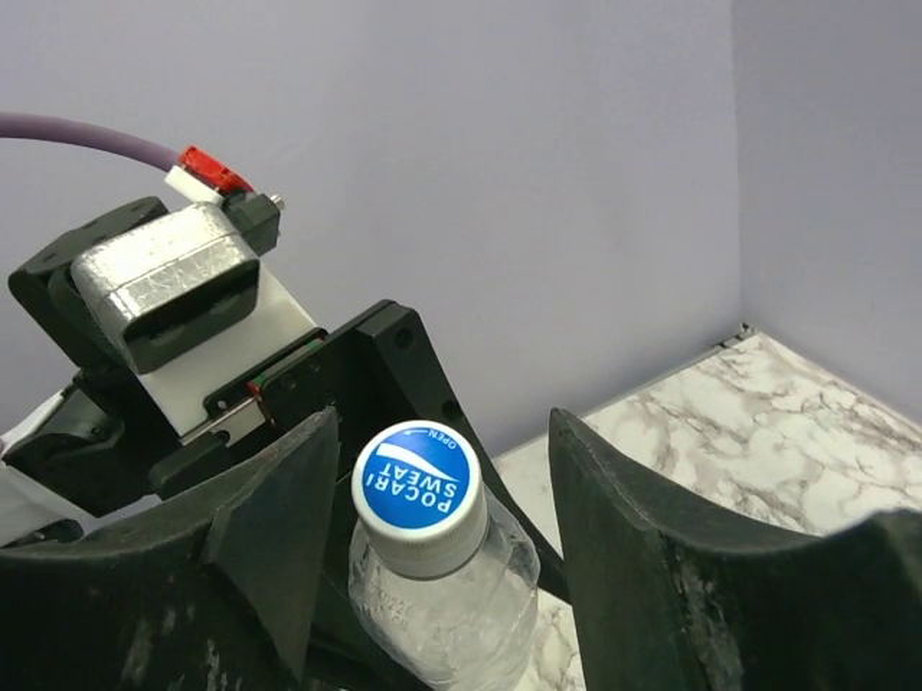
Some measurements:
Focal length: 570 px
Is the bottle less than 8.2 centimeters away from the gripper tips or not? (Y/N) Y
